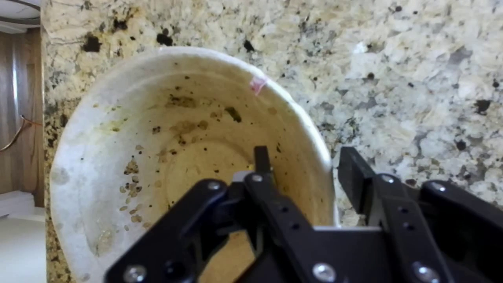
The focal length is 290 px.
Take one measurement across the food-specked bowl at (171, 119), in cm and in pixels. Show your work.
Actual span ≈ 15.5 cm
Edge pixels: (50, 185), (311, 120)
Span in the image = √((311 − 50)² + (185 − 120)²) = 269 px
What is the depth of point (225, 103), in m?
0.192
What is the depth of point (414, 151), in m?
0.204
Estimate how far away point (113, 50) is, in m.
0.267
